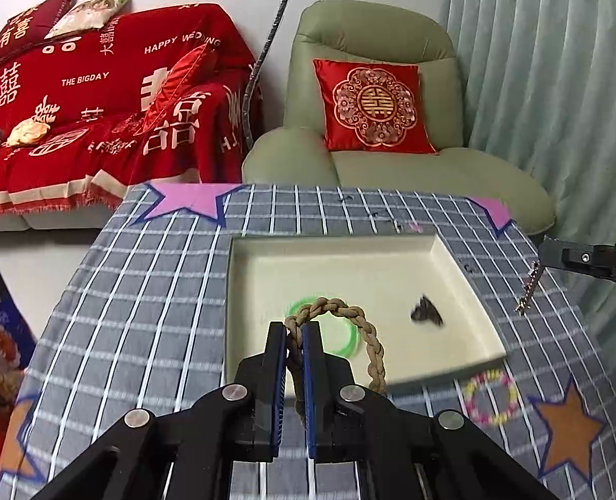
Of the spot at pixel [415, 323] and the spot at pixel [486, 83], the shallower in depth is the spot at pixel [415, 323].
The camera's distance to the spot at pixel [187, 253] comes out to 41cm.
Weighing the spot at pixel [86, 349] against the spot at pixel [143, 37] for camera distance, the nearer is the spot at pixel [86, 349].
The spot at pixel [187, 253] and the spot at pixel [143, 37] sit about 140cm from each other.
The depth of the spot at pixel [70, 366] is 25cm.
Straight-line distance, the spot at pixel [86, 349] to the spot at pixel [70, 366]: 3cm.
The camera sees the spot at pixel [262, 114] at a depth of 153cm.
